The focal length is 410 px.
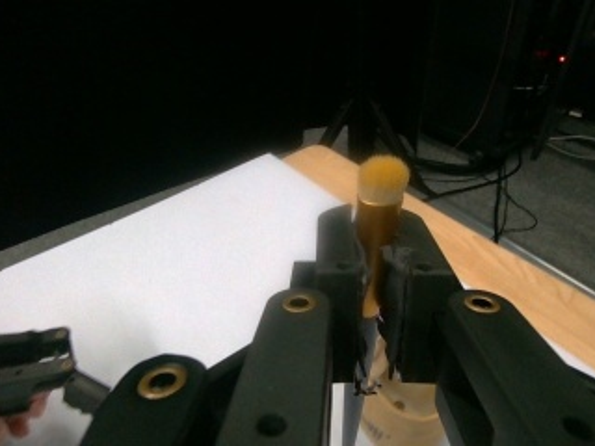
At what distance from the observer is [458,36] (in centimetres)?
143.6

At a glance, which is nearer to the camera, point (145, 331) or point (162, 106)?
point (145, 331)

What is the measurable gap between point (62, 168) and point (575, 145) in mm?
1911

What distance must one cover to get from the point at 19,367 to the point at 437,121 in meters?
1.712

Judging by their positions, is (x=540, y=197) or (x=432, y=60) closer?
(x=540, y=197)

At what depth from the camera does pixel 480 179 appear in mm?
1573

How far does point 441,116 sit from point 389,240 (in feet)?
5.690

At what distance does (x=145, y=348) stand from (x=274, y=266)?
15.0 cm

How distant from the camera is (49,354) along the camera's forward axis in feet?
0.858

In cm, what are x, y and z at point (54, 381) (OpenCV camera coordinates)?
(-14.3, 9.4, 24.9)

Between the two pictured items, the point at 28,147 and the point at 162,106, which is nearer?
the point at 28,147

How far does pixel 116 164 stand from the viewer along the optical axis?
3.345ft

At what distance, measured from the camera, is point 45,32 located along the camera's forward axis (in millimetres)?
821

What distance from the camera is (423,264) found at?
0.253 ft

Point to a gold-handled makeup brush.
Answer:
(380,197)

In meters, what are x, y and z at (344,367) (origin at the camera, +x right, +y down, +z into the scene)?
(0.010, 0.029, 0.081)

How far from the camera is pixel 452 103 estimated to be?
5.198 ft

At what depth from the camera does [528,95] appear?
149.7 cm
